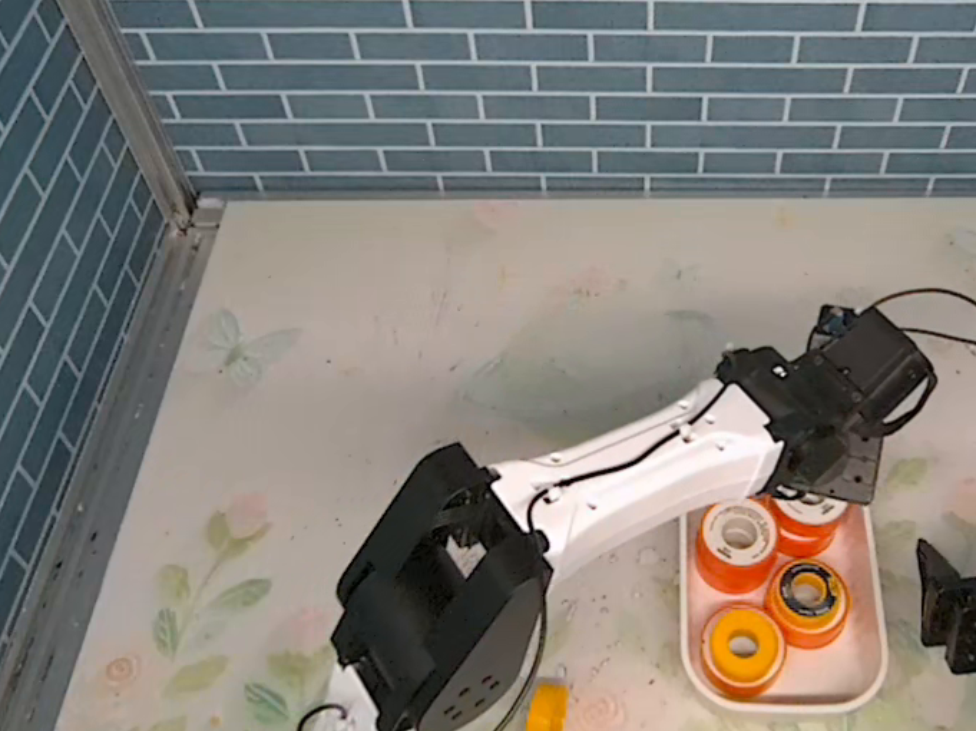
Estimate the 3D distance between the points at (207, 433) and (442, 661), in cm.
62.2
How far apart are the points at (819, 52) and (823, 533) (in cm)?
50.2
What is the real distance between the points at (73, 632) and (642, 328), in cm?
59.8
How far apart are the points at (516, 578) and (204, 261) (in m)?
0.83
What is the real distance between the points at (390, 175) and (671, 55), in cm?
37.4
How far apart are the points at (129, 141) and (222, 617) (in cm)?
56.0
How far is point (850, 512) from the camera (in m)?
0.92
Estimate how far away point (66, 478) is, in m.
1.04
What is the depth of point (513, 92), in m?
1.15
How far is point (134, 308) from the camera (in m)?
1.19
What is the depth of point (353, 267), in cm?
117.7
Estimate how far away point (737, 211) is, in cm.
123.4
